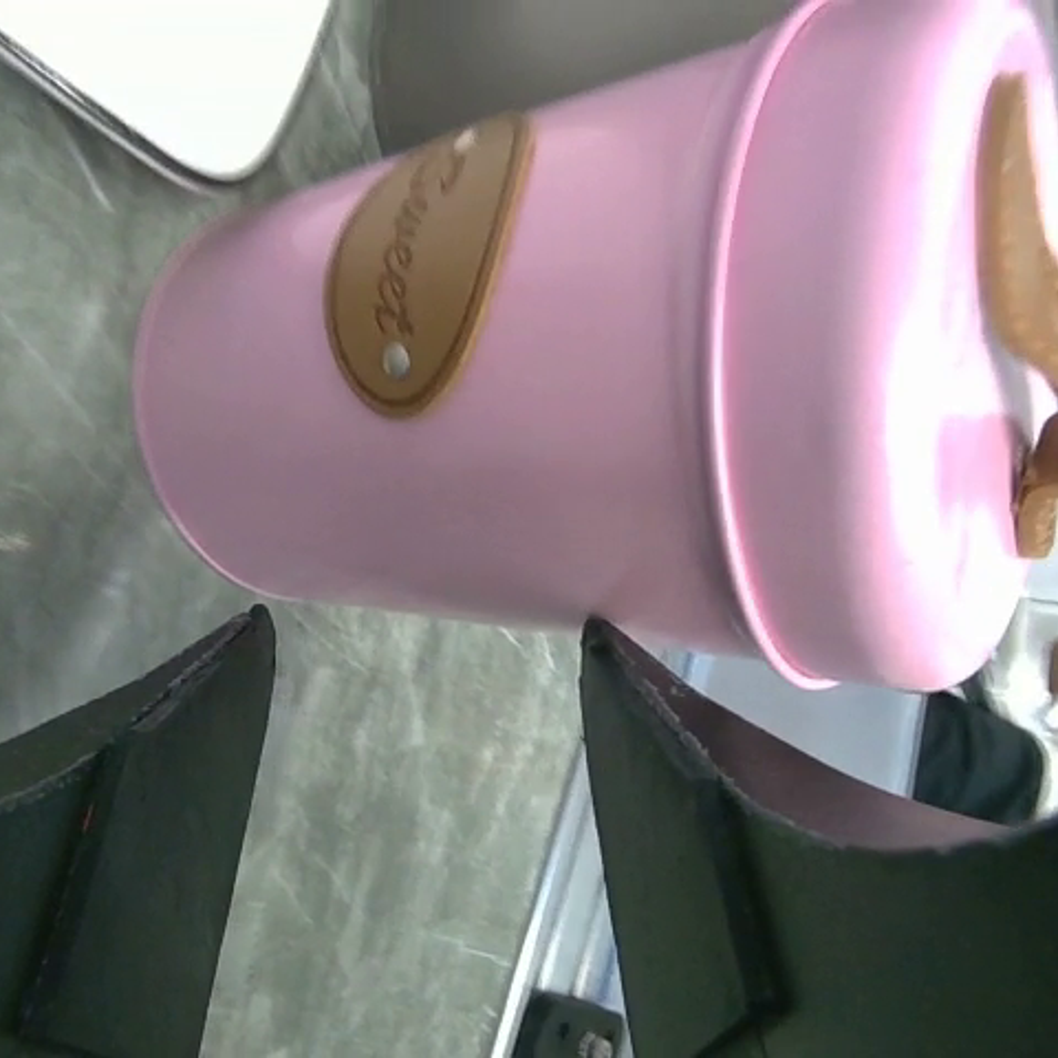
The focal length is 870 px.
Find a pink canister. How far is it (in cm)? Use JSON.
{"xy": [662, 353], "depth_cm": 11.3}
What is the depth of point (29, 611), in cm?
17.9
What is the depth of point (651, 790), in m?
0.097
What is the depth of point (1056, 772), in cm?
96.5
